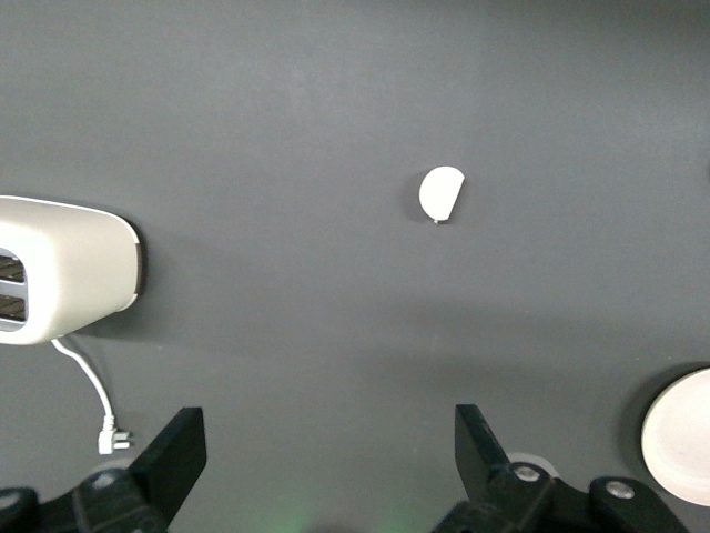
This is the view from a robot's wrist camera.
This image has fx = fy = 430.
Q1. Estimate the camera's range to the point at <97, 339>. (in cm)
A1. About 61.1cm.

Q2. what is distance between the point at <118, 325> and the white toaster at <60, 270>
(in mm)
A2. About 204mm.

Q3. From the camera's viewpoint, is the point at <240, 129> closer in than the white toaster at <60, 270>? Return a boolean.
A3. False

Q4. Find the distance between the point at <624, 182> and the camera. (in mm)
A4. About 511mm.

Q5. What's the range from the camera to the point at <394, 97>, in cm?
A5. About 51.2cm.

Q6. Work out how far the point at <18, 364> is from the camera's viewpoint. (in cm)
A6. About 63.0cm.

